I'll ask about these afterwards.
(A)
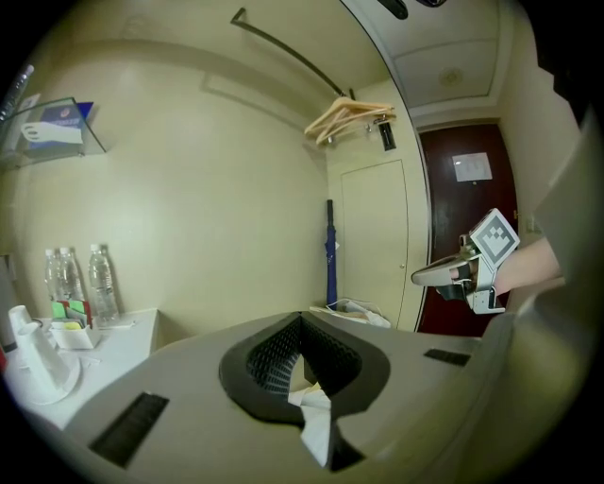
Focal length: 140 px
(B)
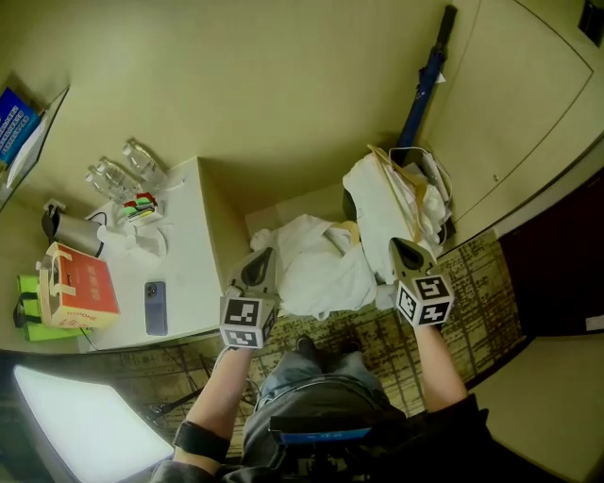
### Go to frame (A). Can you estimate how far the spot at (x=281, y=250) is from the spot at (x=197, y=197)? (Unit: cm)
roughly 39.4 cm

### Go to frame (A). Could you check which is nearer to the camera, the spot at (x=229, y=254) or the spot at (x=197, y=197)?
the spot at (x=197, y=197)

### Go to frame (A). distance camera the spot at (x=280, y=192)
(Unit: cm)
roughly 62.5 cm

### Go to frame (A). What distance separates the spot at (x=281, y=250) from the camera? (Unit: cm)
roughly 63.4 cm

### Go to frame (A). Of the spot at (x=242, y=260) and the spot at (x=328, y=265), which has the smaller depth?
the spot at (x=242, y=260)

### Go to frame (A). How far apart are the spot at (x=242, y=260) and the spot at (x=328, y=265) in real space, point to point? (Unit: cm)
roughly 50.7 cm

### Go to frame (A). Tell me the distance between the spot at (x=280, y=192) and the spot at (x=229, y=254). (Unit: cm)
roughly 34.8 cm

